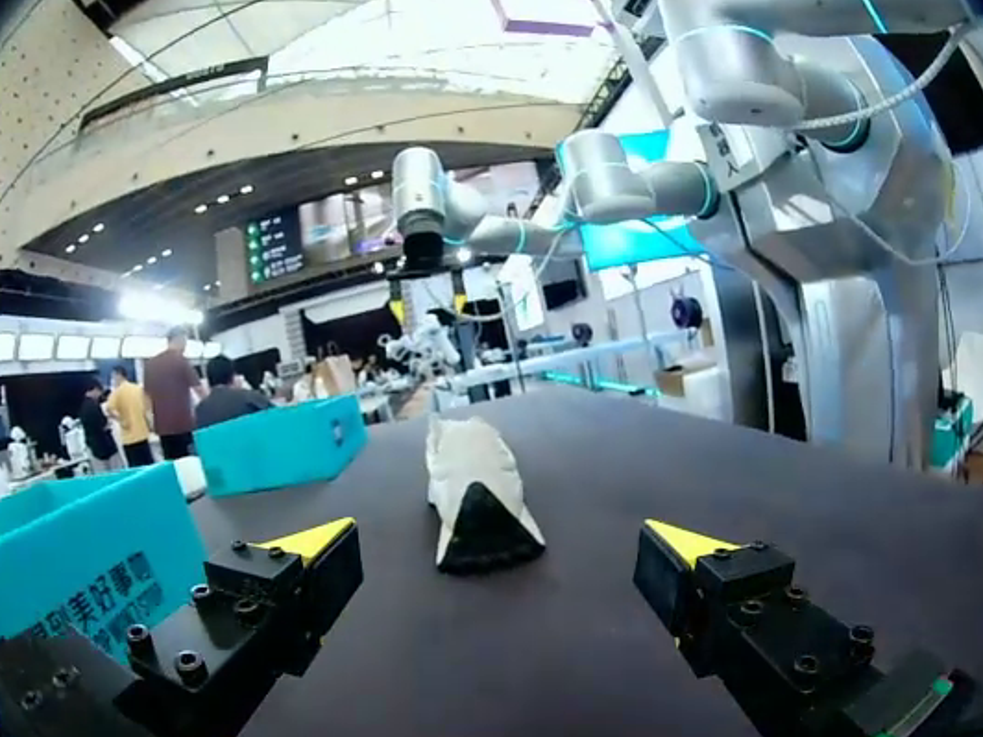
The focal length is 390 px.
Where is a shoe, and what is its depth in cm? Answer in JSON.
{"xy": [477, 501], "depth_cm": 28.2}
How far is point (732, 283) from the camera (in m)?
1.834
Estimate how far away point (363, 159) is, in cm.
539.7
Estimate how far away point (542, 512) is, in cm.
39.2
